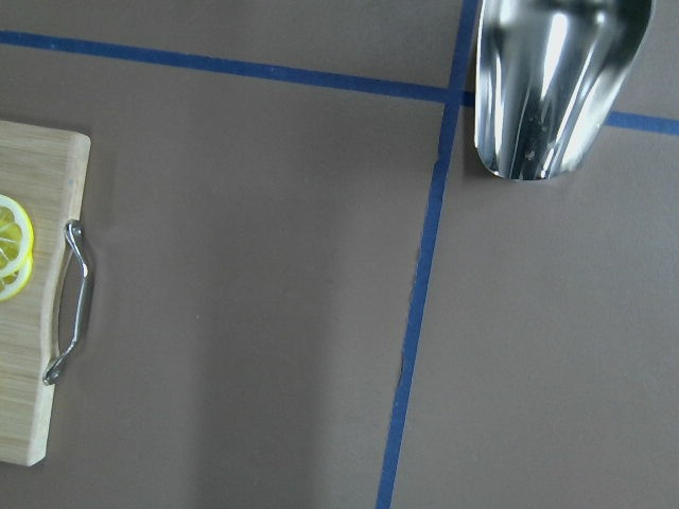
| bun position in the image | bun not visible |
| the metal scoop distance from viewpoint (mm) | 313 |
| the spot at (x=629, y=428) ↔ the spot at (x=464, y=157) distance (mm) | 219 |
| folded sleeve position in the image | not in frame |
